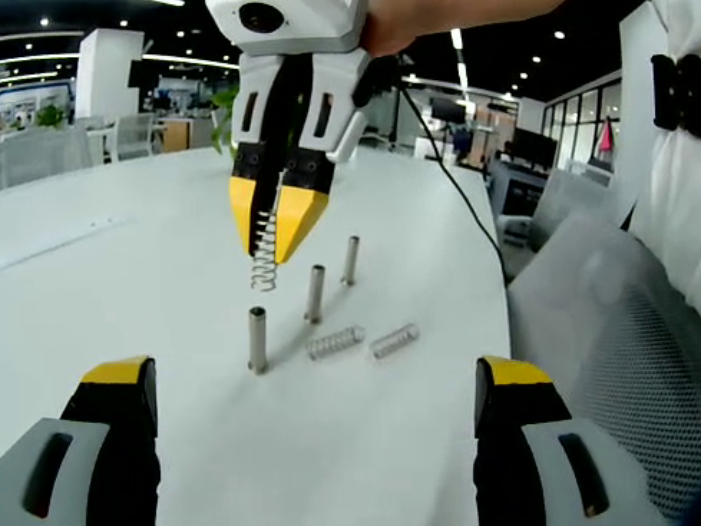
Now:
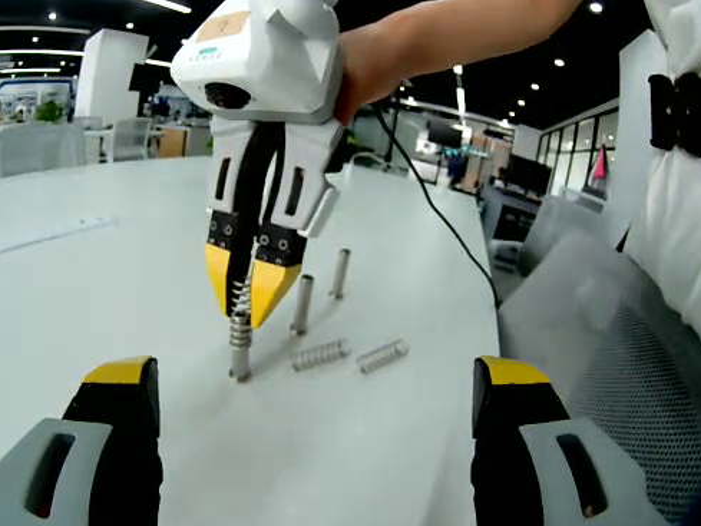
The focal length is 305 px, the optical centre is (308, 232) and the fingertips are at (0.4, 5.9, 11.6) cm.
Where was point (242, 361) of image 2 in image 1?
[260, 352]
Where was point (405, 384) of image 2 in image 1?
[416, 370]
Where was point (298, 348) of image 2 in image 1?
[313, 337]
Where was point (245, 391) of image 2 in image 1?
[261, 383]
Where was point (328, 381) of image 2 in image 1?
[342, 369]
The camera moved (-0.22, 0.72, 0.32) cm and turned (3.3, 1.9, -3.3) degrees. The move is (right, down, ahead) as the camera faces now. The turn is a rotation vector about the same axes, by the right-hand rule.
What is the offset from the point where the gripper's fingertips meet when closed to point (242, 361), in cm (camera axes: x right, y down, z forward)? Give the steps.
Same point in image 1: (260, 352)
Lens distortion: too large to triangulate
Depth ≈ 19.6 cm
Right of the camera ≈ -4.6 cm
Down from the camera ≈ 9.1 cm
From the fingertips = (right, down, depth) − fingertips = (-4.6, 9.1, 19.6) − (0.4, 5.9, 11.6) = (-5.0, 3.2, 8.0) cm
Between the fingers? no
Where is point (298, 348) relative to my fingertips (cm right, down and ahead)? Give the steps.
Same point in image 1: (313, 337)
Lens distortion: small
With the camera's turn undone = (313, 337) rotated by (-3.3, -1.9, 3.3) degrees = (296, 357)
Disparity in y = 357 − 348 = 9 px, too small to triangulate
Depth ≈ 25.3 cm
Right of the camera ≈ -0.9 cm
Down from the camera ≈ 10.2 cm
From the fingertips = (right, down, depth) − fingertips = (-0.9, 10.2, 25.3) − (0.4, 5.9, 11.6) = (-1.3, 4.3, 13.7) cm
Between the fingers? no
